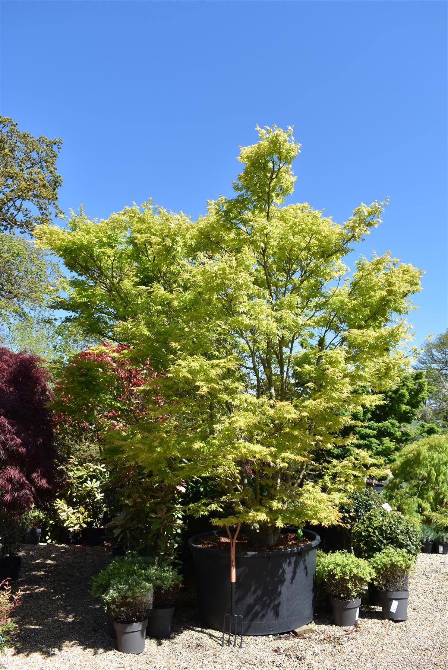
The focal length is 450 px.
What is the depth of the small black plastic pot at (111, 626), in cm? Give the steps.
Opposite edges: (108, 609), (113, 639)
Physical size: about 30.4 cm
Size in the image = sqrt((113 - 108)^2 + (639 - 609)^2) = 30 px
Distance from the camera = focal length * physical size / size in the image = 450 * 30.4 / 30 = 456.0 cm
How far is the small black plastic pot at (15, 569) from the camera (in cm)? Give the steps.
Opposite edges: (16, 555), (15, 580)
Physical size: about 35.4 cm
Size in the image = sqrt((16 - 15)^2 + (580 - 555)^2) = 25 px
Distance from the camera = focal length * physical size / size in the image = 450 * 35.4 / 25 = 637.2 cm
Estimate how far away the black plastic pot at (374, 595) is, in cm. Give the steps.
Opposite edges: (371, 582), (374, 606)
Physical size: about 27.8 cm
Size in the image = sqrt((374 - 371)^2 + (606 - 582)^2) = 24 px
Distance from the camera = focal length * physical size / size in the image = 450 * 27.8 / 24 = 521.2 cm
